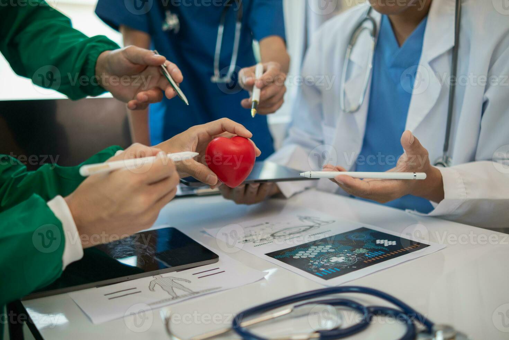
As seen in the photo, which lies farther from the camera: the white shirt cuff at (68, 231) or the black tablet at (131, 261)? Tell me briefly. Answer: It's the black tablet.
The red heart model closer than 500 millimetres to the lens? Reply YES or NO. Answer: NO
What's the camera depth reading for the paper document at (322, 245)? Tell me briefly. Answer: The paper document at (322, 245) sits about 700 millimetres away.
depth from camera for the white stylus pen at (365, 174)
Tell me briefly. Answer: About 700 millimetres.
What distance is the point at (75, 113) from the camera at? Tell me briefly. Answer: 948 millimetres, roughly.
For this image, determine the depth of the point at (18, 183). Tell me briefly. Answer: 717 millimetres, roughly.
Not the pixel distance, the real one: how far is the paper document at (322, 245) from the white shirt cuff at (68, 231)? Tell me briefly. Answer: approx 307 millimetres
